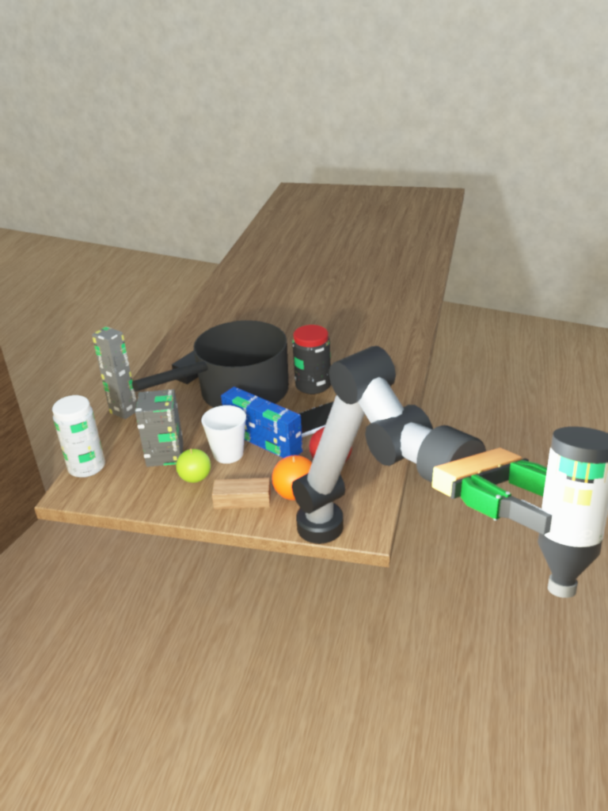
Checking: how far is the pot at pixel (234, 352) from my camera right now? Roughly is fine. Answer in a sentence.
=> Seen from the camera, the pot at pixel (234, 352) lies at a depth of 180 cm.
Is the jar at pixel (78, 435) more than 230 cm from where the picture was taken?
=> no
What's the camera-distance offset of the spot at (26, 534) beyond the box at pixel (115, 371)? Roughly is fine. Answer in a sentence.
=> From the viewpoint, the spot at (26, 534) is farther than the box at pixel (115, 371) by approximately 107 cm.
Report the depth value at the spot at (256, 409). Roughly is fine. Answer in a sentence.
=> Measured from the camera, the spot at (256, 409) is 152 cm away.
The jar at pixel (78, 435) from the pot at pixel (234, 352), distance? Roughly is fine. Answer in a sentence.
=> The estimated distance from the pot at pixel (234, 352) to the jar at pixel (78, 435) is 47 cm.
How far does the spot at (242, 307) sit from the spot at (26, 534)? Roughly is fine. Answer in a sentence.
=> Measured in 3D, the distance from the spot at (26, 534) to the spot at (242, 307) is 121 cm.
